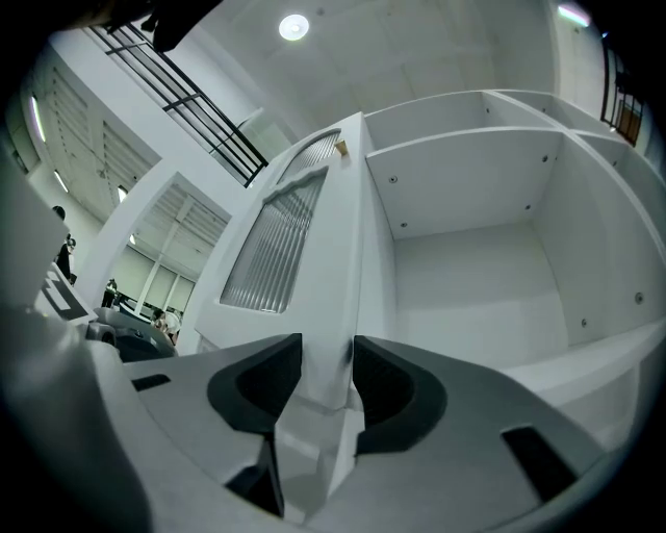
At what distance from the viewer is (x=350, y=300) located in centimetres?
11.3

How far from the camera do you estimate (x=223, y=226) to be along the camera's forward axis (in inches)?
83.49

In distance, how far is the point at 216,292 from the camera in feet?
0.696

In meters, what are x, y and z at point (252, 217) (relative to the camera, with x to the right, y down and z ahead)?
(-0.174, -0.099, 0.318)

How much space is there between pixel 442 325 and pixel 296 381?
0.310 metres

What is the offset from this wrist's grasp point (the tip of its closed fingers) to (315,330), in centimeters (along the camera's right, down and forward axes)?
(-0.5, -0.2, 0.5)

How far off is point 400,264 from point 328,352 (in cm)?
33.4

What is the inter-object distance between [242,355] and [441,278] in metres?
0.383

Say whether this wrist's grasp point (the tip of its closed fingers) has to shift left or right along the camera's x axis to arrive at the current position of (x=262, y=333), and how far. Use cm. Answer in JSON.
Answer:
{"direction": "left", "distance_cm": 5.6}

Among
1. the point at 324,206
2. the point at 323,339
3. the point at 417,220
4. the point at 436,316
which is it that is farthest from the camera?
the point at 417,220

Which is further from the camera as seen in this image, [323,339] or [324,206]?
[324,206]

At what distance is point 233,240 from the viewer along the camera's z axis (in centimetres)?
30.5

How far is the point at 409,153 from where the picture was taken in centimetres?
21.0

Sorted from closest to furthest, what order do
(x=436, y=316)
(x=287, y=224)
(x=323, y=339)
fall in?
1. (x=323, y=339)
2. (x=287, y=224)
3. (x=436, y=316)

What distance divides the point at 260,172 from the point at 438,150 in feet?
8.631

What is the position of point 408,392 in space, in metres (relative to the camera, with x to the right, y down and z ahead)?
(0.029, 0.049, 0.045)

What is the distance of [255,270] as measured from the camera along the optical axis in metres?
0.201

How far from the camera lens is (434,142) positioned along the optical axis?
7.19 inches

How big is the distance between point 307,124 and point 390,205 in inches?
172.44

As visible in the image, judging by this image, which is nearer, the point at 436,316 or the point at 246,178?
the point at 436,316

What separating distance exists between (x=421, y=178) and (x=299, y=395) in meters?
0.347

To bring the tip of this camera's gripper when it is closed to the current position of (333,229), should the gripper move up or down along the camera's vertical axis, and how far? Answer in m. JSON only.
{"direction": "up", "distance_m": 0.083}

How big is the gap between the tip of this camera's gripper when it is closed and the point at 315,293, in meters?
0.034

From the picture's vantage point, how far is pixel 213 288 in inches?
8.72

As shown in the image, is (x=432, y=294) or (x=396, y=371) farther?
(x=432, y=294)

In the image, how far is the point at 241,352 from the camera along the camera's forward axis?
62mm

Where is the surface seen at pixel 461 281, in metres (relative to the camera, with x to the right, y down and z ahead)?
(0.282, 0.043, 0.284)
